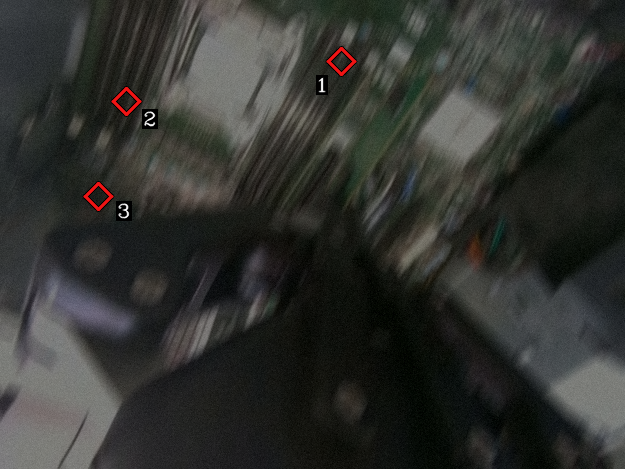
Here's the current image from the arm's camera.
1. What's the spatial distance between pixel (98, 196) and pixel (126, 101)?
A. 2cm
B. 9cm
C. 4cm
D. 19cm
B. 9cm
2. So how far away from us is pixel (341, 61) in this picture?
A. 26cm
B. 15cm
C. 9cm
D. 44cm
A. 26cm
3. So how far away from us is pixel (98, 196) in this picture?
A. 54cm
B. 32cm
B. 32cm
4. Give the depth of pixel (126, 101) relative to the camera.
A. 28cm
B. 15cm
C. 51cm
A. 28cm
